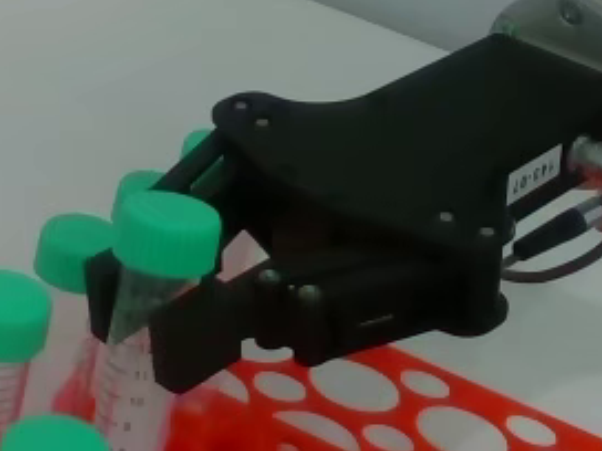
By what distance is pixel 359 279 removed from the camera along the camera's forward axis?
281 millimetres

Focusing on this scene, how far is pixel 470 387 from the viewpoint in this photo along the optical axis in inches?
17.56

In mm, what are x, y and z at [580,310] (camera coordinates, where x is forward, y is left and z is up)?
(616, -128, -39)

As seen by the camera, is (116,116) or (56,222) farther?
(116,116)

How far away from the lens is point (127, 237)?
27.5 cm

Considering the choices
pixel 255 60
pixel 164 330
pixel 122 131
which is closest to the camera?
pixel 164 330

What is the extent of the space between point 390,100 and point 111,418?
0.103 m

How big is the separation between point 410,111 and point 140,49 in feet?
1.452

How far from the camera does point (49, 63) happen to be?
699mm

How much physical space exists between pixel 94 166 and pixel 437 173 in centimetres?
33.2

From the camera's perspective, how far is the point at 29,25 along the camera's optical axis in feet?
2.412

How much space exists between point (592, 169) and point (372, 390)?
187 mm

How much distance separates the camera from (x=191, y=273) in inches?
10.89

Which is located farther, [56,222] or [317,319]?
[56,222]

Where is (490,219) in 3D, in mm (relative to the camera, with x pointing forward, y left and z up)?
(296, -42, 1)

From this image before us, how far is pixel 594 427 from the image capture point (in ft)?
1.746

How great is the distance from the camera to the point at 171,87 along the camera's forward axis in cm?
71.5

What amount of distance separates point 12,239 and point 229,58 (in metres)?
0.266

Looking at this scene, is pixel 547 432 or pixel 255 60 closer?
pixel 547 432

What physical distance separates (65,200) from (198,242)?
12.43 inches

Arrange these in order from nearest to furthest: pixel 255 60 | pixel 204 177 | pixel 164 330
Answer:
pixel 164 330 < pixel 204 177 < pixel 255 60

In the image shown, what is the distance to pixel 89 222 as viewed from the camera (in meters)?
0.326

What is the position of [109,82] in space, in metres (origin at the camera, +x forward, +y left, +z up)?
(0.699, 0.099, 0.074)
